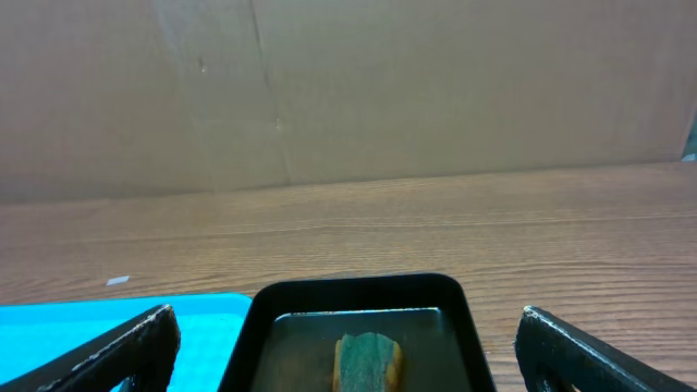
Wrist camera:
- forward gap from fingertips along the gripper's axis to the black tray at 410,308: 19.2 cm.
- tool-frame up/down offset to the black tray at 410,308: Down by 16.9 cm.
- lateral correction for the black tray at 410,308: Right.
